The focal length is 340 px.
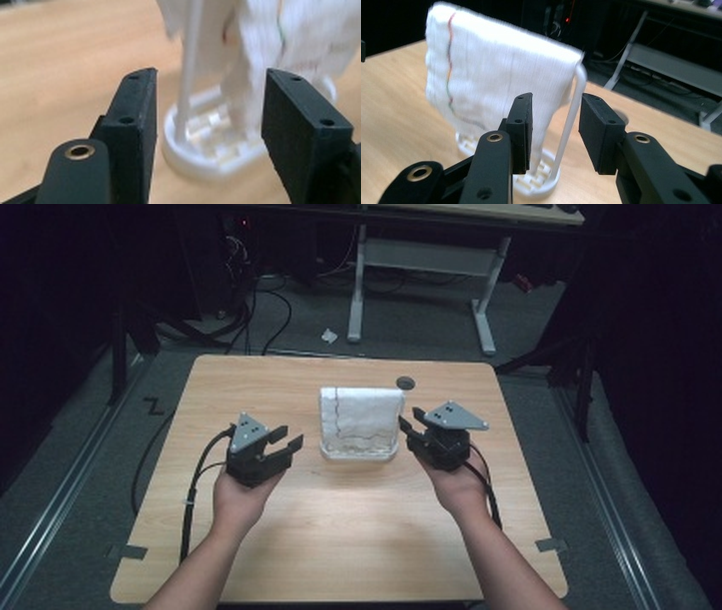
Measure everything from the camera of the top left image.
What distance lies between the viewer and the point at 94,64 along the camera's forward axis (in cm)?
34.4

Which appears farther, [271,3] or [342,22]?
[342,22]

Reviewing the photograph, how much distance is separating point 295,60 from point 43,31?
0.287 metres

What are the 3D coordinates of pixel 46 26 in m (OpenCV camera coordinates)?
(-0.152, -0.087, 0.385)

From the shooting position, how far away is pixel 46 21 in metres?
0.391

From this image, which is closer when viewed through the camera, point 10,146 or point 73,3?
point 10,146

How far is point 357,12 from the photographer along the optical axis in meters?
0.211

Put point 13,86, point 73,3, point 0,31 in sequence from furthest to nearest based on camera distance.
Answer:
1. point 73,3
2. point 0,31
3. point 13,86

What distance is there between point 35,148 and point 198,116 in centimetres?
13.1

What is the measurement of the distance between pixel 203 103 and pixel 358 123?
146mm

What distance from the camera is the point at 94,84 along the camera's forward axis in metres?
0.322

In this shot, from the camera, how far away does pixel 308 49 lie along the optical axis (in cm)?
20.5

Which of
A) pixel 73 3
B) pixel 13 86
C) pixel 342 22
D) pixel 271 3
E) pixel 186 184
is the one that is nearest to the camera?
pixel 271 3

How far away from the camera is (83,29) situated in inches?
15.18

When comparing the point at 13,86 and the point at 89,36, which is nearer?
the point at 13,86

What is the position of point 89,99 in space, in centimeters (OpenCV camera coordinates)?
(-8.2, -0.3, 30.9)

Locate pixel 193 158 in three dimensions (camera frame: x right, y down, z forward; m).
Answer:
(0.009, 0.039, 0.241)

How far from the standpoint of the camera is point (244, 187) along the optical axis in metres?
0.258

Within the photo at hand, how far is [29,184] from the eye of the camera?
0.802ft

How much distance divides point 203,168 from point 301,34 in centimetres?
11.2

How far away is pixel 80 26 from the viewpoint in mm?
390

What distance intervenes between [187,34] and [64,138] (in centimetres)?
15.0
